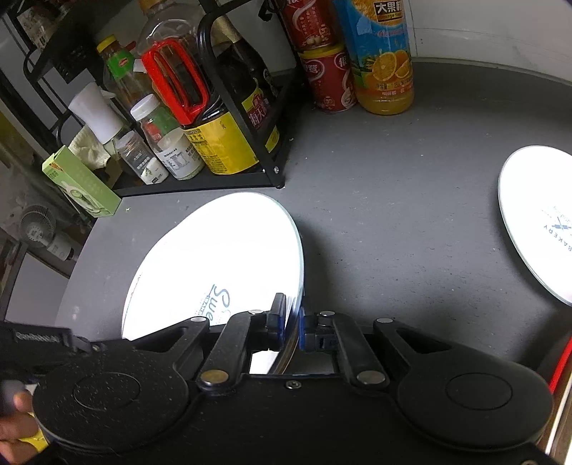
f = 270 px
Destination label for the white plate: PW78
How much distance separates the camera from the grey table seen at [375, 215]? Answer: Approximately 9 inches.
Tell me how far into the scene pixel [169, 179] sits, measured from the camera. Answer: Approximately 14 inches.
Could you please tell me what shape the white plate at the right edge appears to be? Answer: Round
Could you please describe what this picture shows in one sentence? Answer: A black gripper is at a white plate on a grey surface, with another white plate to the right and a black rack of bottles, red cans and an orange drink bottle behind.
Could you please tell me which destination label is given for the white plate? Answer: PW78
